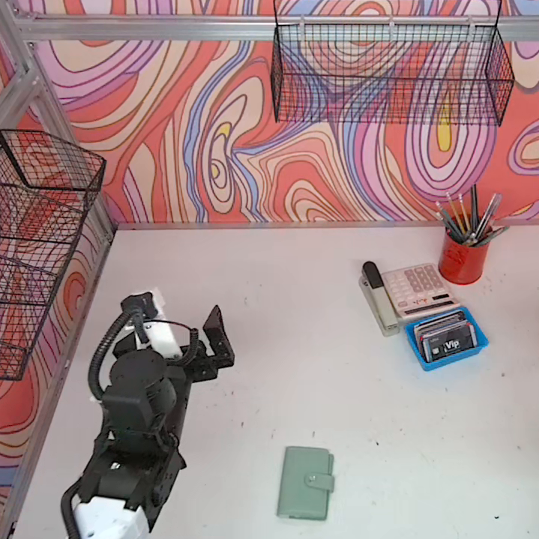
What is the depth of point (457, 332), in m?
1.00
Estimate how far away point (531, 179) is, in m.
1.21
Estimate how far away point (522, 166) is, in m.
1.19
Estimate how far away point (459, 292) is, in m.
1.11
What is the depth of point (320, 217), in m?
1.28
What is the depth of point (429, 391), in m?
0.99
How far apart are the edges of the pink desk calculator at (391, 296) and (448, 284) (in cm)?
12.3
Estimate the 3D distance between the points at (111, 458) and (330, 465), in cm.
39.3
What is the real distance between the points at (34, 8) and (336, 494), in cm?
93.2
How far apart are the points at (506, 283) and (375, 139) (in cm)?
40.4
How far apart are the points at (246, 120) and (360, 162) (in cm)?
25.1
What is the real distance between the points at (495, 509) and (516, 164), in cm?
70.5
